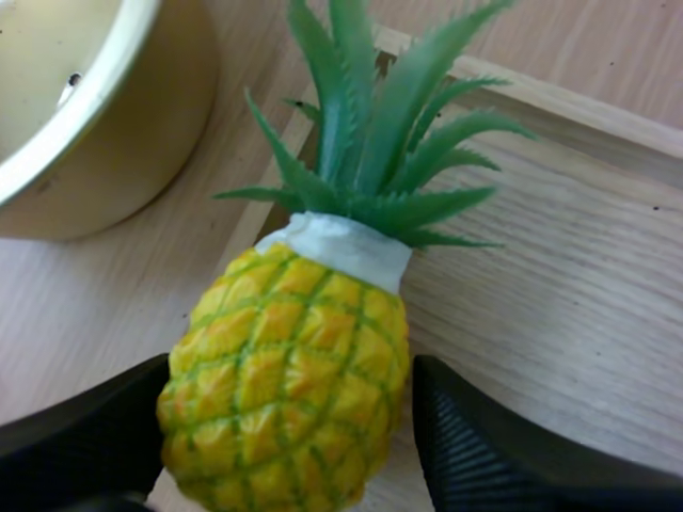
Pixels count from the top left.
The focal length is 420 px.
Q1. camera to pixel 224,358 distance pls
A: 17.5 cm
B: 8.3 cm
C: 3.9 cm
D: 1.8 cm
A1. B

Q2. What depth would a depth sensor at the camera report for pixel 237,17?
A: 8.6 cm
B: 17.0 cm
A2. B

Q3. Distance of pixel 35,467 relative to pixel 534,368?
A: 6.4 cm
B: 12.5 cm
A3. B

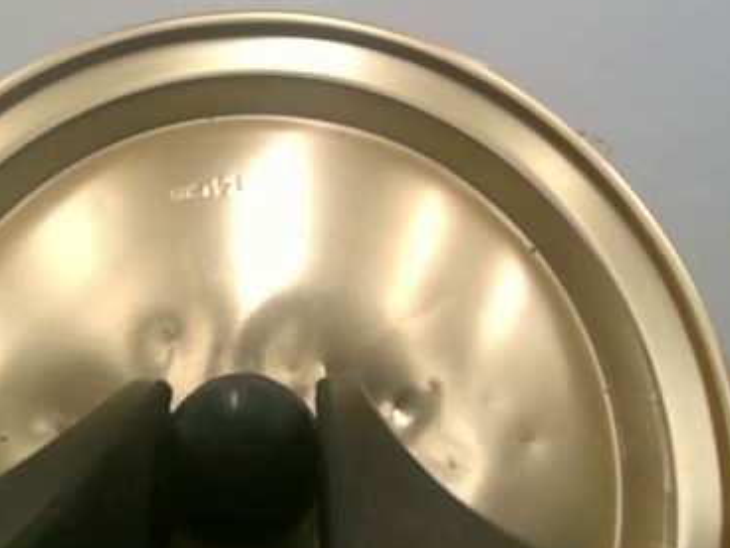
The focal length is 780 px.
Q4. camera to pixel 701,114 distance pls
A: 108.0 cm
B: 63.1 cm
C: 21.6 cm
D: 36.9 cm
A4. D

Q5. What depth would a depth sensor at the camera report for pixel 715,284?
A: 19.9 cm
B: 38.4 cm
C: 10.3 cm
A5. B

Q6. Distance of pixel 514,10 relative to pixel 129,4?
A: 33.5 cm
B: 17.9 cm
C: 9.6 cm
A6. B

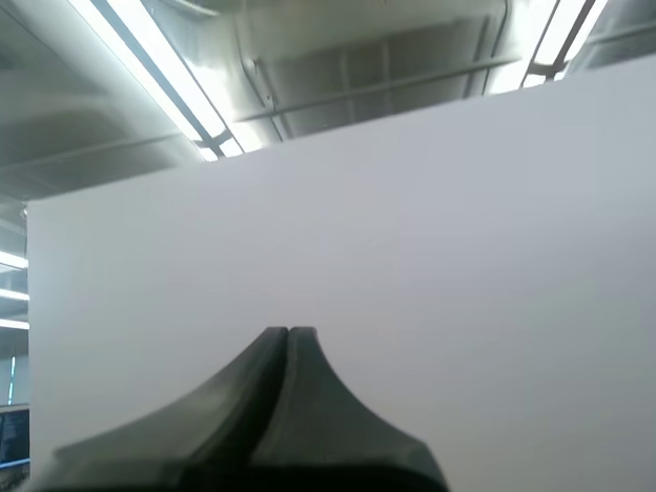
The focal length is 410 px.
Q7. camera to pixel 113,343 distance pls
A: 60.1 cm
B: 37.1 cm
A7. A

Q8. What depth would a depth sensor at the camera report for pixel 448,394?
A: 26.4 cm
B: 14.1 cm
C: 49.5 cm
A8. C

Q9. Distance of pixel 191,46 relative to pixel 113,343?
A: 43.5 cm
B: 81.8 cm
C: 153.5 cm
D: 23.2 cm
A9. C

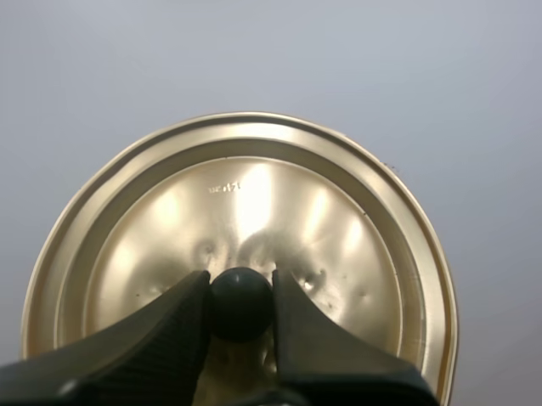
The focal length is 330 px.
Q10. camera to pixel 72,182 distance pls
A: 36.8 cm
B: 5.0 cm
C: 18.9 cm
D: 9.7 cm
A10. A

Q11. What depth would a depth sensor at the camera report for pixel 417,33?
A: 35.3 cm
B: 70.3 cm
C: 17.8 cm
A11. A

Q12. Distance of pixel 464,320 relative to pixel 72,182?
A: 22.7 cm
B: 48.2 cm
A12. B

